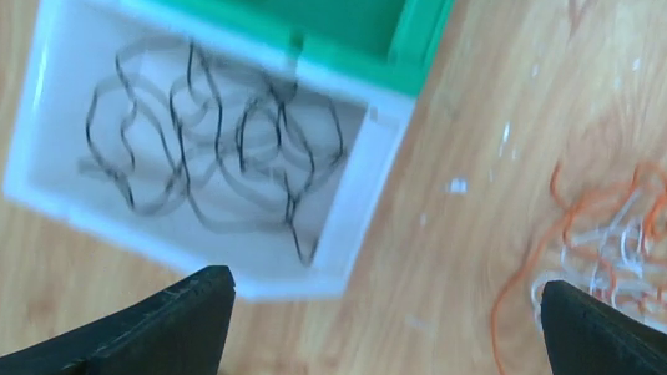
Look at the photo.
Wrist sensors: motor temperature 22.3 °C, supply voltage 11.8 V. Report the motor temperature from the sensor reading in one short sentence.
The motor temperature is 22.3 °C.

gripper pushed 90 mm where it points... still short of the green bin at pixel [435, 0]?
Yes

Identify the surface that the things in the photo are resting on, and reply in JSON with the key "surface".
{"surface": "light brown wood-look surface"}

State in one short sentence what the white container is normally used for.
It is normally used for holding and sorting small items.

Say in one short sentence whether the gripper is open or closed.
The gripper is open.

